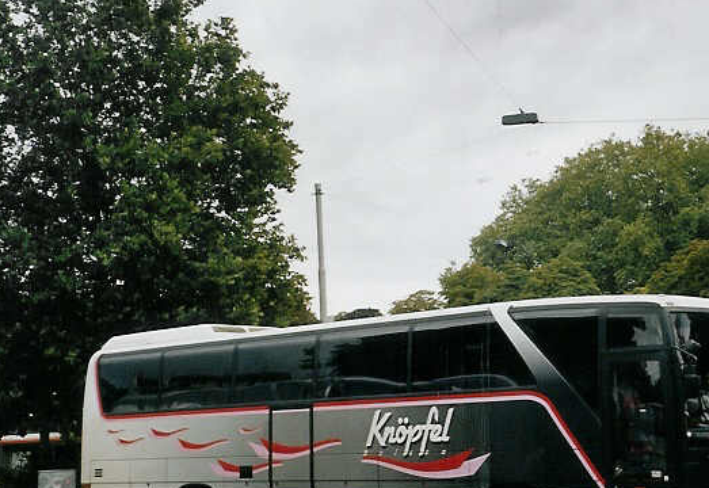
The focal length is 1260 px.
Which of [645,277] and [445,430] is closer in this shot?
[445,430]

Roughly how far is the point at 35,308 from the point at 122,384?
11079 millimetres

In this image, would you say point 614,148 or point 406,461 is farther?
point 614,148

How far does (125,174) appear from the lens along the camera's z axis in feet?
99.7

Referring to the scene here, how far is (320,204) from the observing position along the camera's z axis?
28.0m

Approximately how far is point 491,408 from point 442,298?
497cm

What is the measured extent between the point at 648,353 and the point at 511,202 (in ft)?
49.5

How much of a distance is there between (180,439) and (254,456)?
1724mm

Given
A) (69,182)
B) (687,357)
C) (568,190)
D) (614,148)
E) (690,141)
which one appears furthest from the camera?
(690,141)

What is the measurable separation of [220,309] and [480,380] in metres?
17.0

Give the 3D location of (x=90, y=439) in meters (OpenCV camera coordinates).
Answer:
(-4.33, 3.22, 21.01)

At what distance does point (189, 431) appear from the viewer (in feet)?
62.5

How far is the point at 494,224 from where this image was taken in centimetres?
2477

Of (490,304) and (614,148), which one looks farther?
(614,148)

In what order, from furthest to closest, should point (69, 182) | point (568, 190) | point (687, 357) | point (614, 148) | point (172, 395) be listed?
1. point (614, 148)
2. point (568, 190)
3. point (69, 182)
4. point (172, 395)
5. point (687, 357)

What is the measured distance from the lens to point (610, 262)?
37216mm

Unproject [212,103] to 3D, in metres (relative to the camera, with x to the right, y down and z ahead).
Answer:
(-3.64, -3.59, 32.91)

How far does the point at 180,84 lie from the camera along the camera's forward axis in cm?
3252

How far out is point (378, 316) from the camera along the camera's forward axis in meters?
16.7

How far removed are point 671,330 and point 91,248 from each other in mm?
19139

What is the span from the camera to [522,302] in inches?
575

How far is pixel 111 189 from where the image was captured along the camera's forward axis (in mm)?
30713

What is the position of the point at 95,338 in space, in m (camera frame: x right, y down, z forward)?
(-6.26, 2.29, 31.07)
